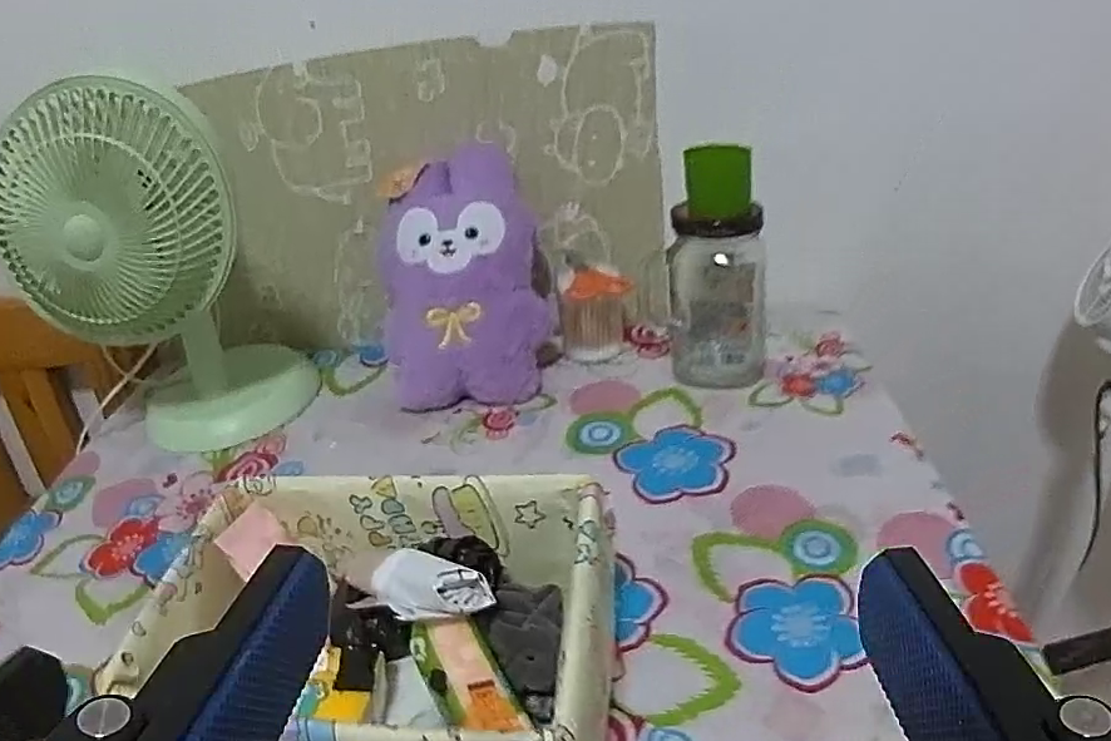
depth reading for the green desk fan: 44.6 centimeters.
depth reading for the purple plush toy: 59.7 centimeters.
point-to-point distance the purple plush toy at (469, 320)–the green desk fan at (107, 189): 29.4 centimeters.
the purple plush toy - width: 12.2 centimeters.
